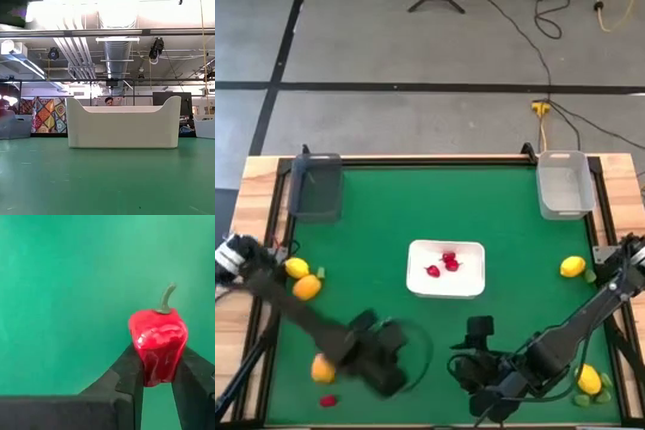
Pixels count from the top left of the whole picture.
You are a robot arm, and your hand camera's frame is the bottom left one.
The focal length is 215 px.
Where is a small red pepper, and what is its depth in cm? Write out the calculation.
Location: (157, 345)
Opposite edges: (133, 343), (186, 329)
Size in the image = √((186 - 133)² + (343 - 329)²) = 55 px
Actual size ≈ 2.3 cm
Depth = focal length · actual size / size in the image = 215 · 2.3 / 55 = 9.0 cm
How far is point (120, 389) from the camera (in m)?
0.06
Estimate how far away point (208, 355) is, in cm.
14.6
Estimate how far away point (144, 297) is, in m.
0.14
